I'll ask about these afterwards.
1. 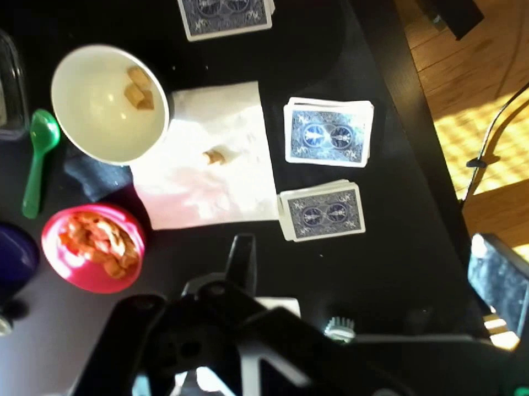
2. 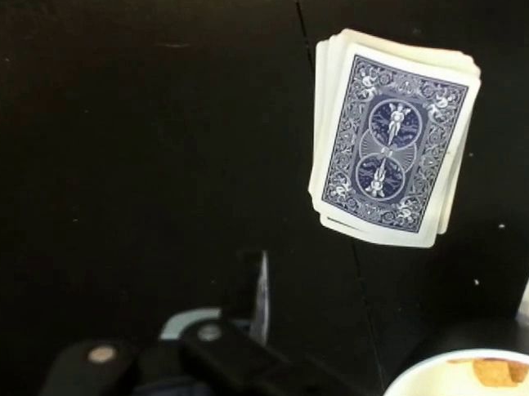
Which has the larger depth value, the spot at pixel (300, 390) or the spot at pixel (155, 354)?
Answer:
spot at pixel (155, 354)
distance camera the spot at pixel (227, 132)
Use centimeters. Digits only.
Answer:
33.0
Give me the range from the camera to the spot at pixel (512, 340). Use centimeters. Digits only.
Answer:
25.9
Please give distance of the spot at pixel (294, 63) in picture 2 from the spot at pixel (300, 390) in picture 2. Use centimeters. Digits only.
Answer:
23.0
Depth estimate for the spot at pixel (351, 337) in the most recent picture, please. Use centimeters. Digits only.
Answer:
35.8
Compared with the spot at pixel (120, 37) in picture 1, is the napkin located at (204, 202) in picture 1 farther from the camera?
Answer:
Yes
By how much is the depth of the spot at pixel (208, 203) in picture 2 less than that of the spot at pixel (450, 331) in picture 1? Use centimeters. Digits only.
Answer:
16.5
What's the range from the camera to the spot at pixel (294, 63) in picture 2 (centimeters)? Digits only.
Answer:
29.9
